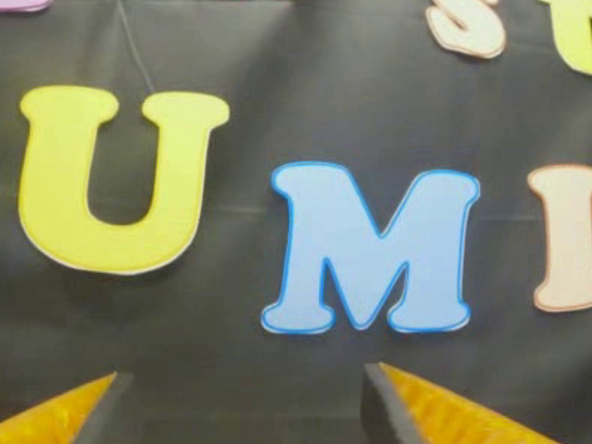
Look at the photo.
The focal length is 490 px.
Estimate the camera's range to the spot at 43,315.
About 68.7 cm.
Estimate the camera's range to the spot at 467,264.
About 81.5 cm.
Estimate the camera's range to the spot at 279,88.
About 77.4 cm.
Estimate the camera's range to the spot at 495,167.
About 83.6 cm.
